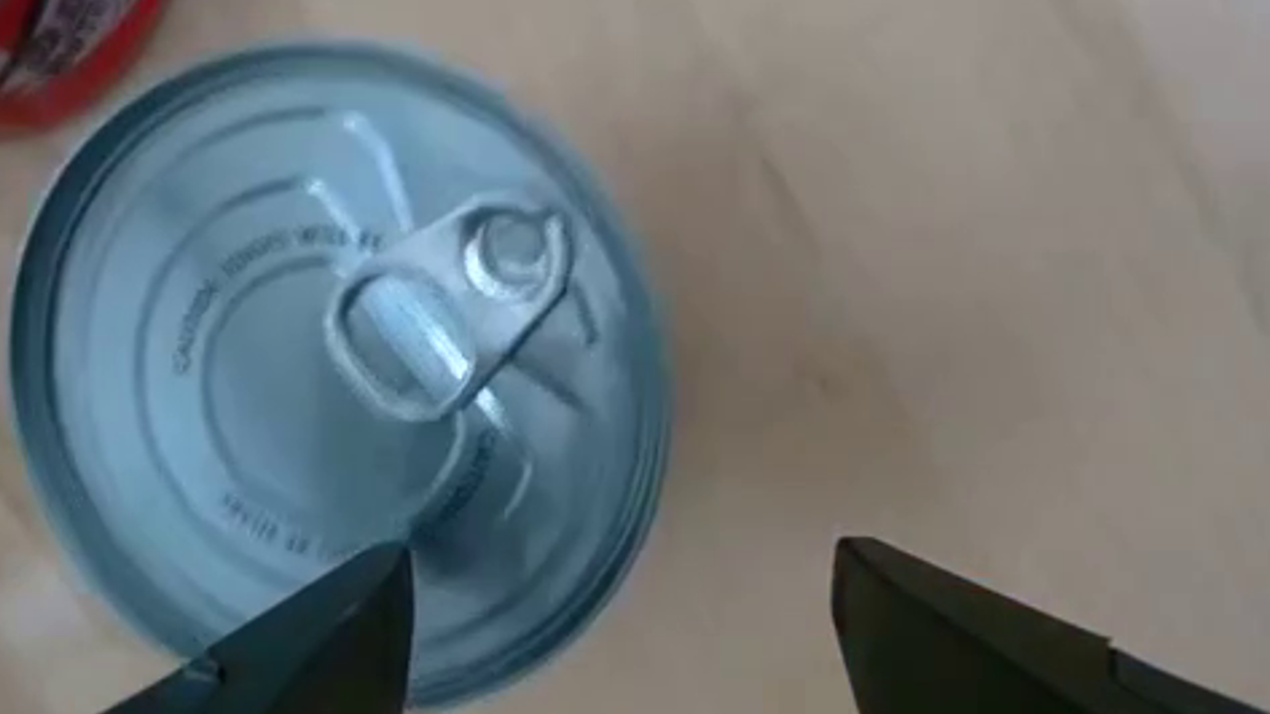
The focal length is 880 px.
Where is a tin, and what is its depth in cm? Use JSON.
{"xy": [342, 363], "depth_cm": 10.7}
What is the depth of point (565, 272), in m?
0.105
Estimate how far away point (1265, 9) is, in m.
0.120
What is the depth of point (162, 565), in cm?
12.0
